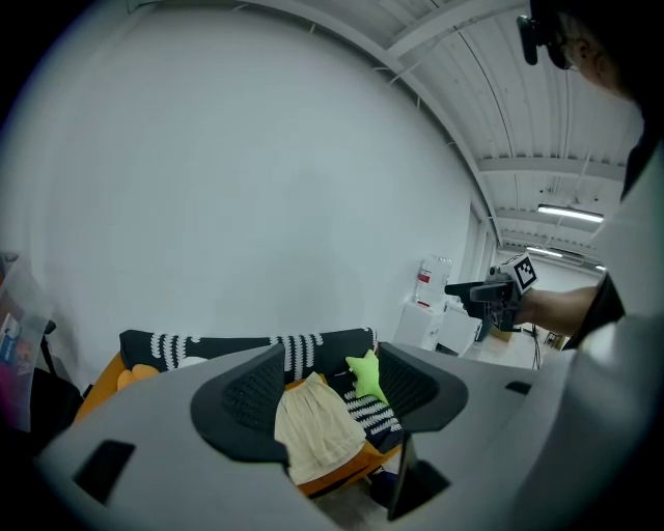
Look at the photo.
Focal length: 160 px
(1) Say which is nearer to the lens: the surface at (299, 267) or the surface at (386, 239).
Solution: surface at (299, 267)
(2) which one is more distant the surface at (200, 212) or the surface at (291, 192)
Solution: surface at (291, 192)
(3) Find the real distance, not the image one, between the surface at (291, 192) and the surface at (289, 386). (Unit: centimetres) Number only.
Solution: 96.3
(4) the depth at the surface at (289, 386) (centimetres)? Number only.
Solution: 65.8
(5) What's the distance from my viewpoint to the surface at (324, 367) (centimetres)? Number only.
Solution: 84.9
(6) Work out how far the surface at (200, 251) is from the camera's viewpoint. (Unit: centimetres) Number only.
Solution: 56.7
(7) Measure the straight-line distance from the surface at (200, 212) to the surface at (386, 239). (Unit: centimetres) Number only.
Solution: 108.1
